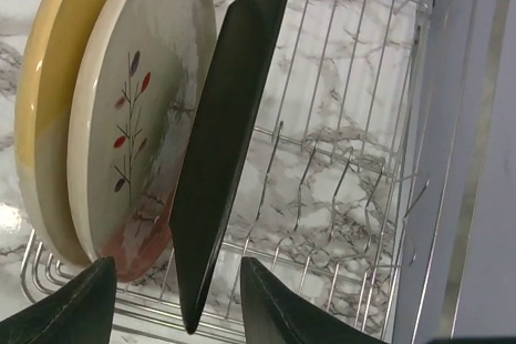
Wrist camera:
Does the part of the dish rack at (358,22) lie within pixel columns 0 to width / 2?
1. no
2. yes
1

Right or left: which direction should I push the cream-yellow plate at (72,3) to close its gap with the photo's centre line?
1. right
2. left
1

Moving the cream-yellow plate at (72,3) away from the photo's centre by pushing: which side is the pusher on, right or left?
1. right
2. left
1

